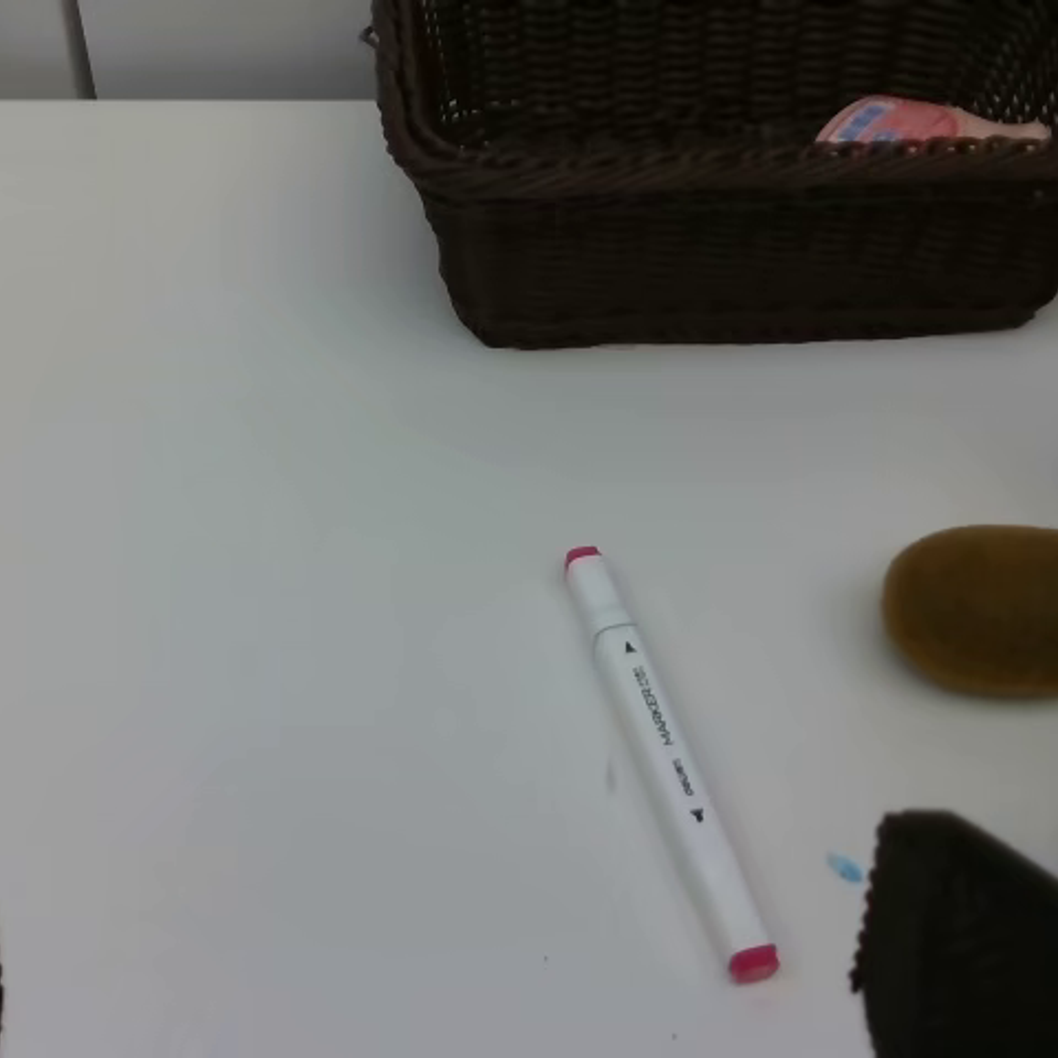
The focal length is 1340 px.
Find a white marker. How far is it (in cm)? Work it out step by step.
Pixel: (666, 761)
Edges: (573, 550), (758, 981)
Apparent size = sqrt((758 - 573)^2 + (981 - 550)^2) = 469 px
Physical size: about 15.4 cm
Depth = focal length * physical size / apparent size = 1340 * 15.4 / 469 = 44.0 cm
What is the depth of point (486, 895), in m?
0.390
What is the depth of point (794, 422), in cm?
52.5
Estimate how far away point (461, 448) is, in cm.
51.6
